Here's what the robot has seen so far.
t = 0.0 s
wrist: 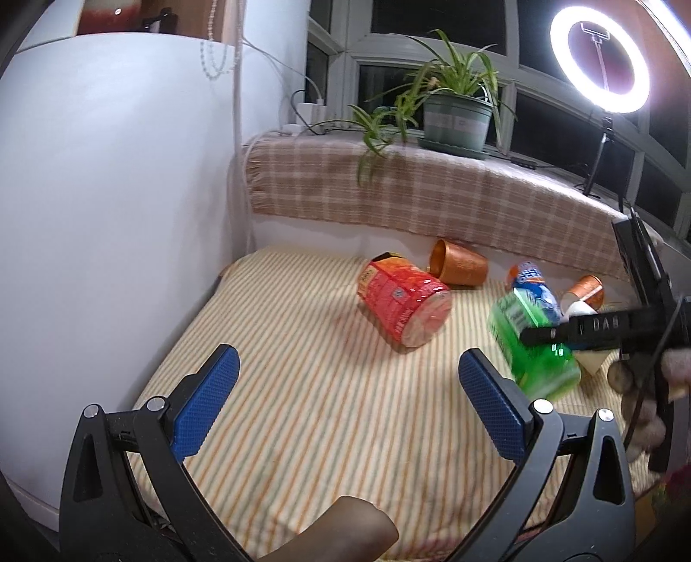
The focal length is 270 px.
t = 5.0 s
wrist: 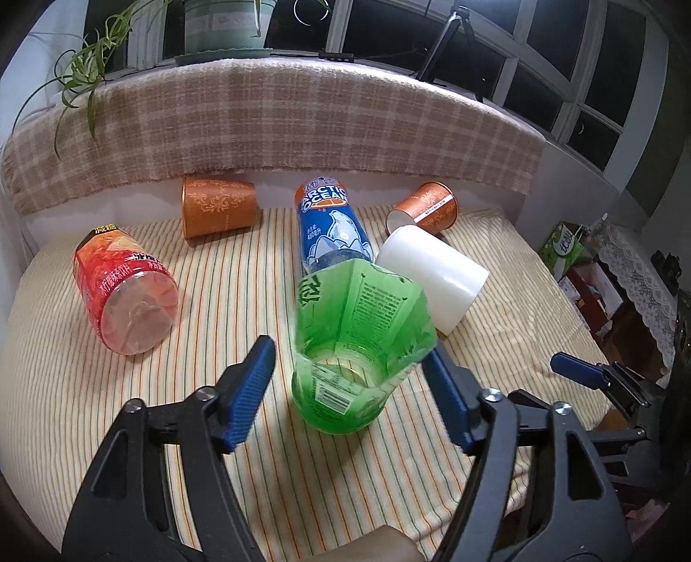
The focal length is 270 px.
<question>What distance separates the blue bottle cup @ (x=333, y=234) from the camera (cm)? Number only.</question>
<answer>22.7</answer>
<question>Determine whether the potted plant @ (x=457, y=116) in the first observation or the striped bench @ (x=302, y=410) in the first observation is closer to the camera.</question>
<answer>striped bench</answer>
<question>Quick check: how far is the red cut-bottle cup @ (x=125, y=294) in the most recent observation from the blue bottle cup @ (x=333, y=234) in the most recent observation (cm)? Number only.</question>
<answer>17.6</answer>
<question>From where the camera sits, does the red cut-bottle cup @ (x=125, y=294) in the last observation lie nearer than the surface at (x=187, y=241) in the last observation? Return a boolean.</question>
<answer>true</answer>
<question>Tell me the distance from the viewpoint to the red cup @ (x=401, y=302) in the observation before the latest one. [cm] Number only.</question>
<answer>27.4</answer>
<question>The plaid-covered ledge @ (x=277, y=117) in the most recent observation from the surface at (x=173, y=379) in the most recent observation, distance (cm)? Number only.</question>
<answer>27.8</answer>
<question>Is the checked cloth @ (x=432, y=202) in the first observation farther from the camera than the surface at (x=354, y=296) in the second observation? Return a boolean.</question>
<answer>true</answer>
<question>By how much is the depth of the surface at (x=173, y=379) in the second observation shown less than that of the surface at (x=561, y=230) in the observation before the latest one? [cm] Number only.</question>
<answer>17.9</answer>
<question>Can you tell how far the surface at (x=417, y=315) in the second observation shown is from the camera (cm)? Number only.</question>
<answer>11.8</answer>
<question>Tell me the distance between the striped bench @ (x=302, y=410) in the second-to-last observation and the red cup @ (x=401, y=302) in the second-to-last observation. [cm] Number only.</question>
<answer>14.9</answer>
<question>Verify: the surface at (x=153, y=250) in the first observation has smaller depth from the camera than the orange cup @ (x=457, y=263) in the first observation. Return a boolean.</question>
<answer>true</answer>
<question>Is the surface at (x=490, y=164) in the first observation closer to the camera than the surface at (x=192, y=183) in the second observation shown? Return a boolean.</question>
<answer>false</answer>
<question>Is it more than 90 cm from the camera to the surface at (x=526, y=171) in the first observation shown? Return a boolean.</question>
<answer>false</answer>
